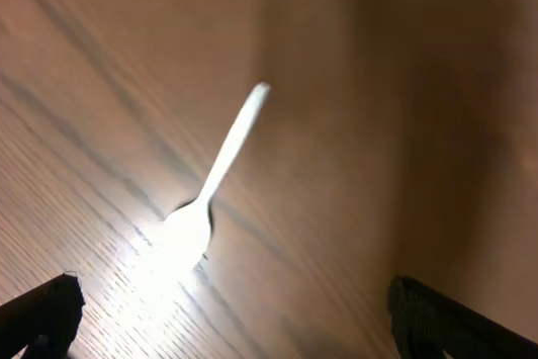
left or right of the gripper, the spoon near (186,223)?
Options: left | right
left
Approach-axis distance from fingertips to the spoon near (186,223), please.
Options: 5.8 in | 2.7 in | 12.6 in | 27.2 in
5.8 in
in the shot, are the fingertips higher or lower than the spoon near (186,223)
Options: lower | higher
lower
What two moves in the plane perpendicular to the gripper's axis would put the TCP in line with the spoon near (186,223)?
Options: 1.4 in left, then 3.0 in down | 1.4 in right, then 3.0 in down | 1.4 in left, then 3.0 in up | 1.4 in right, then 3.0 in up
1.4 in left, then 3.0 in down
